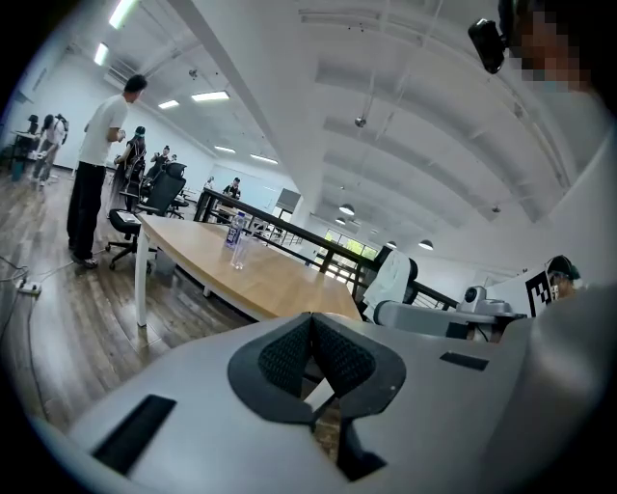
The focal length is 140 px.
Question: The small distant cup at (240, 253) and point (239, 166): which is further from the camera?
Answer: Point (239, 166).

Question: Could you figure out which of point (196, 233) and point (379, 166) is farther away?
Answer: Point (379, 166).

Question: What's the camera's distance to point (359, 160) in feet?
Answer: 13.0 ft.

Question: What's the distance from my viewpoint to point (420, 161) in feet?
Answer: 9.3 ft.

